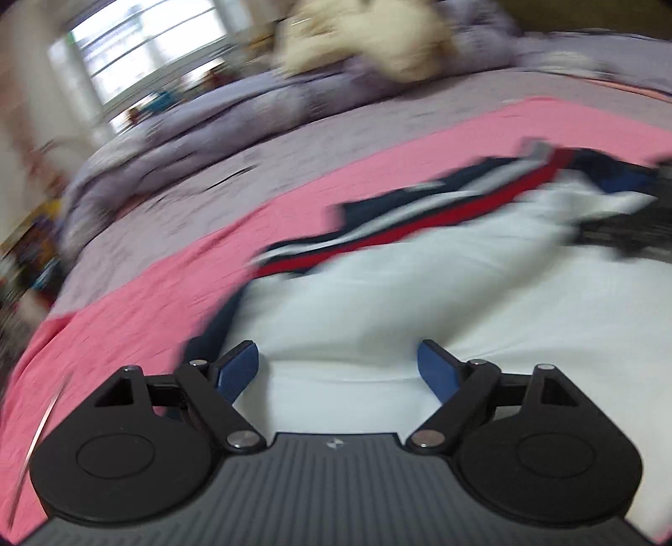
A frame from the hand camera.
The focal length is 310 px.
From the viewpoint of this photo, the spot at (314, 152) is 594 mm away.
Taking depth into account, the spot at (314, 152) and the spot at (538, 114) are 455 mm apart.
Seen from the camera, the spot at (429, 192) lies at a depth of 239 mm.
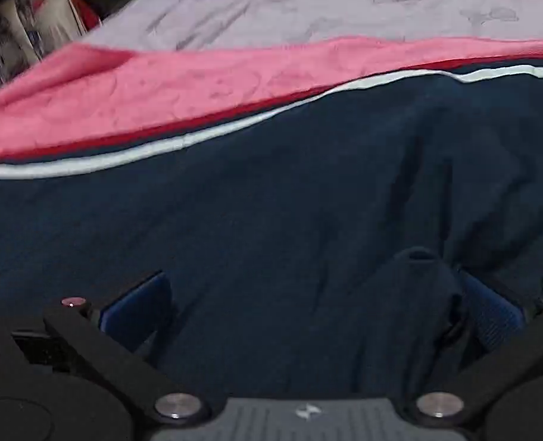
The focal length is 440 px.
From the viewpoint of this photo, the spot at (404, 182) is 167 mm away.
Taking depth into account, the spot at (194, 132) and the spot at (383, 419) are 210 mm apart.
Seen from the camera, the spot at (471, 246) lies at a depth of 145 mm.
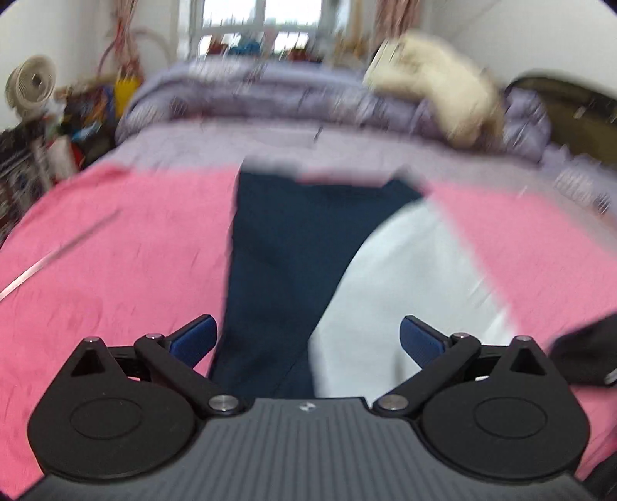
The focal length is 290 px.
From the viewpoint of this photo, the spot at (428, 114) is 850 mm away.
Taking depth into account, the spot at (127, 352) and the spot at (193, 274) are 185 mm apart.
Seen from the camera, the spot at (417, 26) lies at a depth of 1785 mm.
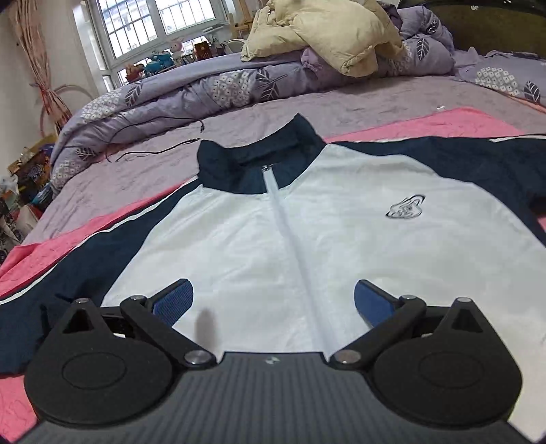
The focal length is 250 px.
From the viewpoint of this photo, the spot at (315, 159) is 304 mm away.
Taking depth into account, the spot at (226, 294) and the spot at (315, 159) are 198 mm apart.
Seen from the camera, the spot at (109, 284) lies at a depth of 215 mm.
